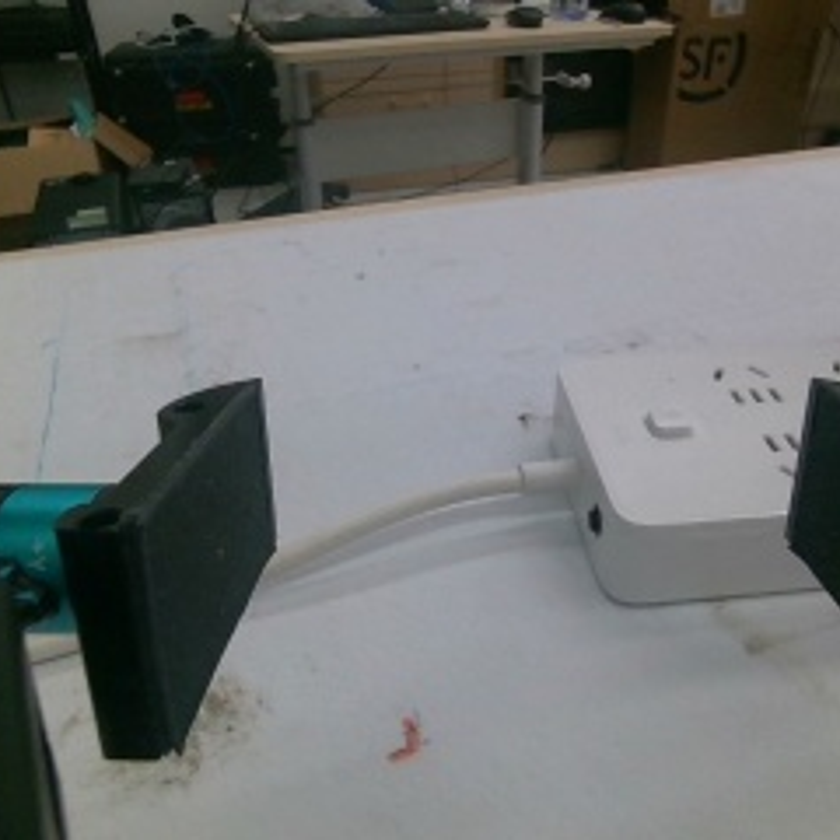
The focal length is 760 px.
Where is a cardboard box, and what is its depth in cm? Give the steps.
Pixel: (719, 78)
Endpoints: (635, 84), (806, 84)
Size in pixels = 806 - 635 = 171 px
Real size ≈ 58.4 cm
Distance = focal length × real size / size in pixels = 760 × 58.4 / 171 = 259.6 cm
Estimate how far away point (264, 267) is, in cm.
41.1
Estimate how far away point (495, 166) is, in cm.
216.4
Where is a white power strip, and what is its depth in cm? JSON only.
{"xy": [673, 425], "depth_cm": 22.4}
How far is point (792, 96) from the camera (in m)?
2.58
